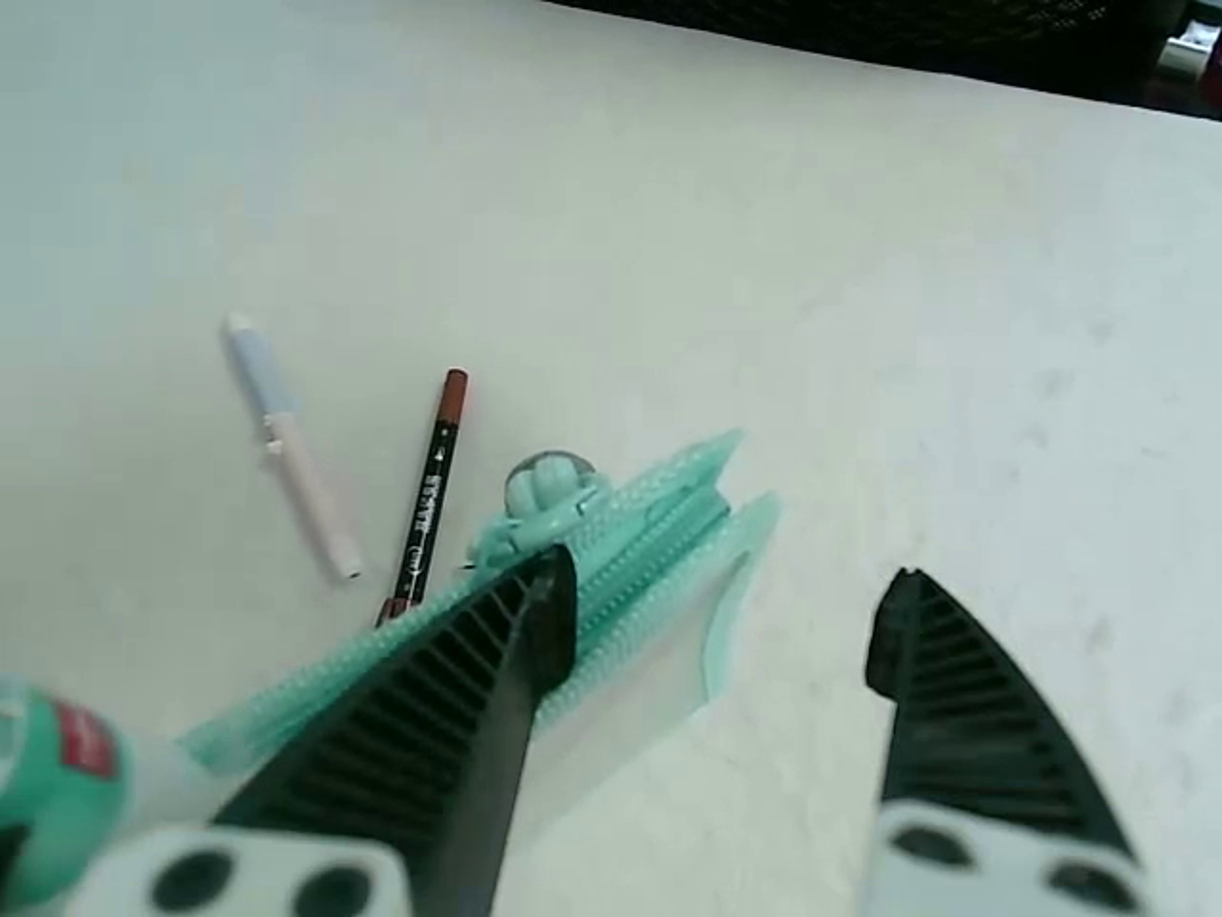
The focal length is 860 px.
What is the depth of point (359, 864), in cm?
7.7
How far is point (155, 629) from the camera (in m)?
0.299
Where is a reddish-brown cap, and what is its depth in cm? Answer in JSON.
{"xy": [453, 398], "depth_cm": 30.4}
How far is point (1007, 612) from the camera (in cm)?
28.5
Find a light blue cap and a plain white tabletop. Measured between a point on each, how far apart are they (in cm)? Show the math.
Light blue cap: at (256, 367), depth ≈ 31.8 cm
Plain white tabletop: at (896, 209), depth ≈ 32.0 cm
Offset across the image ≈ 24.3 cm
Depth offset = 32.0 - 31.8 = 0.2 cm
Distance = √(offset across the image² + depth offset²) = √(24.3² + 0.2²) = 24.3 cm
